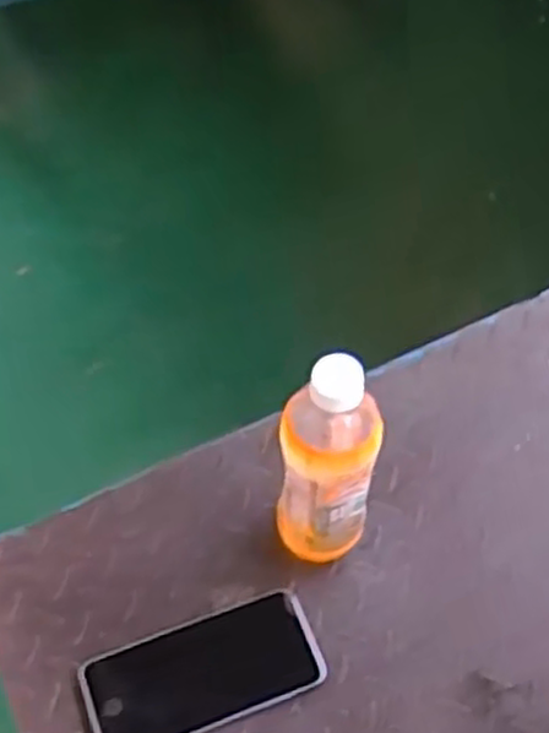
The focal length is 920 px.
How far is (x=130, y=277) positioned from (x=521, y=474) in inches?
50.89

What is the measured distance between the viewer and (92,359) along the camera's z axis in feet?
6.08

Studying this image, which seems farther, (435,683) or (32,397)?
(32,397)

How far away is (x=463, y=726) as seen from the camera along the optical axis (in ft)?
2.08

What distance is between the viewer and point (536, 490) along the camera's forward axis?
2.442 ft

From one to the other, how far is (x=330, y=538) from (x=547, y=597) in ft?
0.58

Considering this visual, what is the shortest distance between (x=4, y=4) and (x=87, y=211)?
0.48 metres

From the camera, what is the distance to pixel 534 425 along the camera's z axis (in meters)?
0.78

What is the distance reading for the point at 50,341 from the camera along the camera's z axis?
1.86m

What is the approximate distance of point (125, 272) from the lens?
6.266 feet

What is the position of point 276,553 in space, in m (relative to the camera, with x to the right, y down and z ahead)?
(0.001, 0.146, 0.704)

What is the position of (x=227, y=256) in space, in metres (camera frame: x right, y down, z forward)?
(-0.103, -0.240, 2.077)

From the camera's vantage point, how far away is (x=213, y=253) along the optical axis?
6.716ft

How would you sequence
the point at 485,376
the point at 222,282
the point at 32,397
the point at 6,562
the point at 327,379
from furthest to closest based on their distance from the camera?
the point at 222,282
the point at 32,397
the point at 485,376
the point at 6,562
the point at 327,379

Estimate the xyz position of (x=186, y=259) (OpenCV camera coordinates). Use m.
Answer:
(-0.185, -0.225, 1.998)

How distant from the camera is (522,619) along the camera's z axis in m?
0.68

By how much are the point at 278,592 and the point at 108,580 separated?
0.425 feet

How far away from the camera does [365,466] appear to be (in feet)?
1.92

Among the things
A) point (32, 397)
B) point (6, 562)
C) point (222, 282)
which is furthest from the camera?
point (222, 282)

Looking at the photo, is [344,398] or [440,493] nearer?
[344,398]

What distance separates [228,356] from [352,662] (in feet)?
4.31

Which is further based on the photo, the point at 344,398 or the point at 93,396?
the point at 93,396

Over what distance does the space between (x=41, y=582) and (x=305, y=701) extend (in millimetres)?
221
